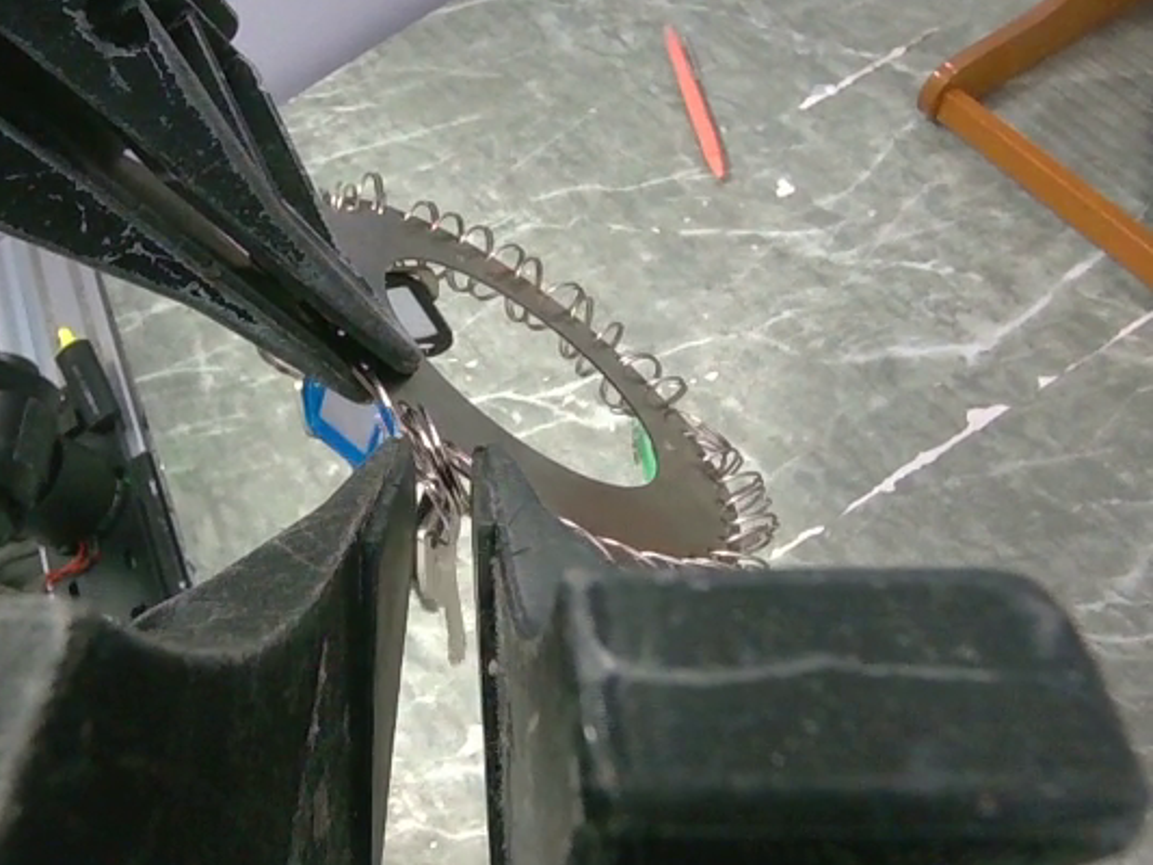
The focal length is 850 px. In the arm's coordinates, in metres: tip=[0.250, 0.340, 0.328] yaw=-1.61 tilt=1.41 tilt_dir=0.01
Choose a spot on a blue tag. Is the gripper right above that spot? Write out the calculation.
Blue tag: pixel (353, 427)
Going straight down, the gripper lands at: (655, 695)
Gap right in the image ≈ -0.040 m
Gap up in the image ≈ 0.027 m
Image right, in the arm's axes = (cos(yaw), sin(yaw)) = (cos(-1.61), sin(-1.61)) = (-0.039, -0.999)
Image up, in the arm's axes = (-sin(yaw), cos(yaw)) = (0.999, -0.039)
Move = gap right × image right + gap up × image up = -0.040 × (-0.039, -0.999) + 0.027 × (0.999, -0.039) = (0.029, 0.039) m
Goal = tip + move = (0.250, 0.340) + (0.029, 0.039) = (0.279, 0.379) m
Length of the move = √(0.029² + 0.039²) = 0.049 m
Lined up (within 0.02 m)? 0.049 ≥ 0.02, so no
